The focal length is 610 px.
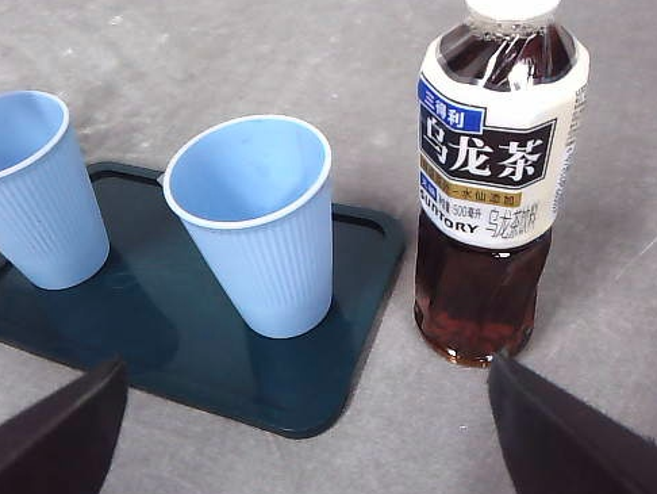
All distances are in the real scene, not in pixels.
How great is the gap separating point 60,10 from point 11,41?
67 mm

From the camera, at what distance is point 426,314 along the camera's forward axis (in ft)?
1.051

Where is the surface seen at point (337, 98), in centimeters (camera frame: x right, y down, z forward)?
(0.7, -12.2, 49.7)

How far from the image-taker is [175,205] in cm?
27.5

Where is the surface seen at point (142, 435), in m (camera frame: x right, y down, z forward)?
(-0.098, 0.099, 0.322)

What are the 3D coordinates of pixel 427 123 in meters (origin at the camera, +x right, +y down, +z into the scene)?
(0.038, -0.047, 0.233)

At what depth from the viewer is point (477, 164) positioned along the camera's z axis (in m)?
0.225

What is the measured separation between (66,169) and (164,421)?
149 millimetres

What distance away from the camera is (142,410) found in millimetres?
331

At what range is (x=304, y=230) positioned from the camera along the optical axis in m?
0.282

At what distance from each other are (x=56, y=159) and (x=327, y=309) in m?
0.172

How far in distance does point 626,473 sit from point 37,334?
35.6cm

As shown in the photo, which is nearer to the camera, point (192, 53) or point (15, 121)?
point (15, 121)

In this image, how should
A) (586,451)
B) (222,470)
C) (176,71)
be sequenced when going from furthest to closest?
(176,71) → (222,470) → (586,451)

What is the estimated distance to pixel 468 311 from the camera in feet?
0.967

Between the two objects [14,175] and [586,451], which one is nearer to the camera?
[586,451]

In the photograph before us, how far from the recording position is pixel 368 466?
0.299 metres

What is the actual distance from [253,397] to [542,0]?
230 millimetres

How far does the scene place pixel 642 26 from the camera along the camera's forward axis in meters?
0.511

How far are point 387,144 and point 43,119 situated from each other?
234mm

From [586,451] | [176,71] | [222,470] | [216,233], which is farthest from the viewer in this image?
[176,71]

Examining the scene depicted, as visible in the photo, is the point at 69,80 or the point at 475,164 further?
the point at 69,80

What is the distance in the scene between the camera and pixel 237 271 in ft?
0.960
